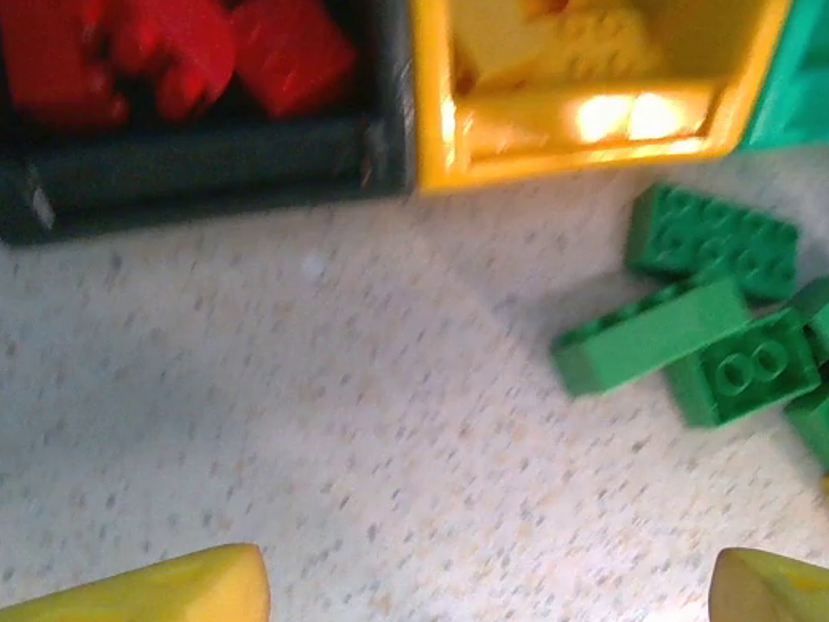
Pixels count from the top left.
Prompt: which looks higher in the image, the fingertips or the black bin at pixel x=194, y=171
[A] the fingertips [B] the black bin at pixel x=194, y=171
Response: [B] the black bin at pixel x=194, y=171

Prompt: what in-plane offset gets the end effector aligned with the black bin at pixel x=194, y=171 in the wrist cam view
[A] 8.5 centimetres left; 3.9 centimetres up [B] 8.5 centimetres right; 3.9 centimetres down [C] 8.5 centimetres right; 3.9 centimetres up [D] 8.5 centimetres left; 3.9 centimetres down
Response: [A] 8.5 centimetres left; 3.9 centimetres up

